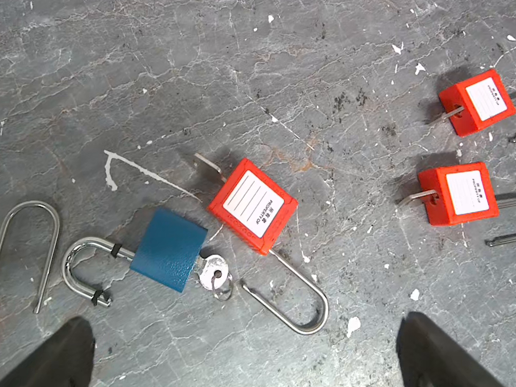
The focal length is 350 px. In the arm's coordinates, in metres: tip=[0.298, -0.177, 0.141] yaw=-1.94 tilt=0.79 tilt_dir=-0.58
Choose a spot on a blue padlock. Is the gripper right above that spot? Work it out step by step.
Blue padlock: pixel (164, 257)
Going straight down, the gripper lands at: (202, 296)
Offset right in the picture ≈ -0.024 m
Offset up in the picture ≈ 0.022 m
Picture right, in the arm's axes = (cos(yaw), sin(yaw)) = (cos(-1.94), sin(-1.94)) = (-0.361, -0.933)
Picture up, in the arm's axes = (-sin(yaw), cos(yaw)) = (0.933, -0.361)
Move = offset right × picture right + offset up × picture up = -0.024 × (-0.361, -0.933) + 0.022 × (0.933, -0.361) = (0.029, 0.014) m
New position = tip + move = (0.298, -0.177) + (0.029, 0.014) = (0.327, -0.163) m
Length of the move = √(0.029² + 0.014²) = 0.032 m
Lined up (within 0.02 m)? 0.032 ≥ 0.02, so no
